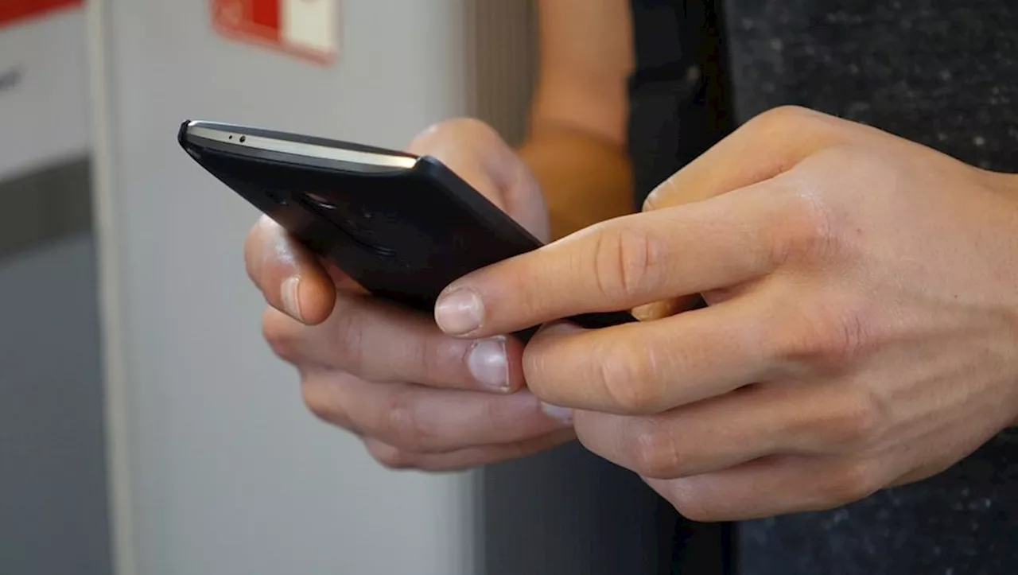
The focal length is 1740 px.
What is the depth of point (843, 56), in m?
0.566
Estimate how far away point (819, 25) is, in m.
0.564
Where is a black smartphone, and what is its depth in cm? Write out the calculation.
Location: (367, 210)
Opposite edges: (178, 134), (633, 320)
Size in the image = √((633 − 178)² + (320 − 134)²) = 492 px
True size ≈ 13.0 cm
Depth = focal length × true size ÷ size in the image = 1740 × 13.0 ÷ 492 = 46.0 cm
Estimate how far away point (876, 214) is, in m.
0.462
